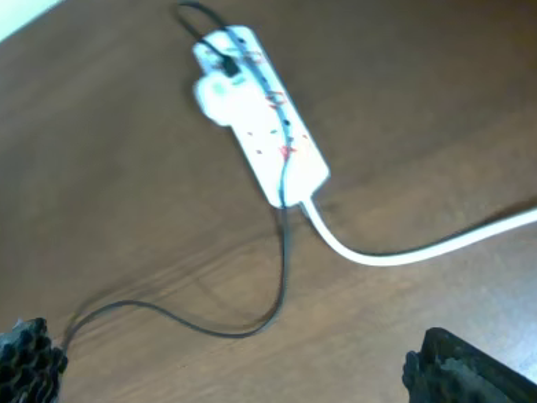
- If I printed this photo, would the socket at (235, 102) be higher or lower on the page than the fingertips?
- Higher.
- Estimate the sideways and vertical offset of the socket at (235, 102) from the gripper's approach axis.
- 0.006 metres left, 0.041 metres down.
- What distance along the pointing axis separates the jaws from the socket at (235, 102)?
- 0.366 metres forward.
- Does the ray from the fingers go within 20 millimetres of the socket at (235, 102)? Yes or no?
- No.
